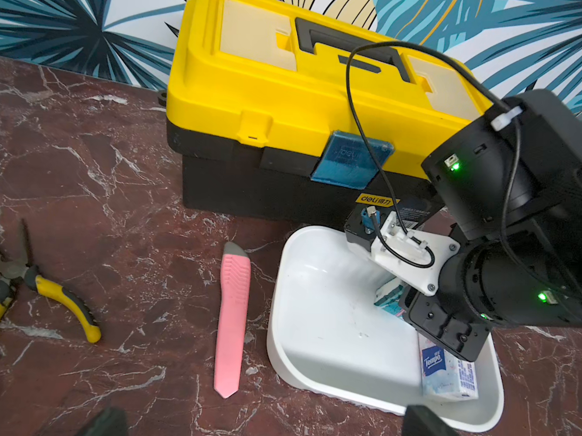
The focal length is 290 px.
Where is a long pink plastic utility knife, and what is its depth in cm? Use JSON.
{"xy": [234, 262], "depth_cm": 34.0}
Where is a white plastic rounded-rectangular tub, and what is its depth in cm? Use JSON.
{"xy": [341, 349], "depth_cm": 33.4}
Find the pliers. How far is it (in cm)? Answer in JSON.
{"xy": [16, 271], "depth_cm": 27.7}
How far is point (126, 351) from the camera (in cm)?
28.1
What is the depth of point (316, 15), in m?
0.322
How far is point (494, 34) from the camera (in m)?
0.457
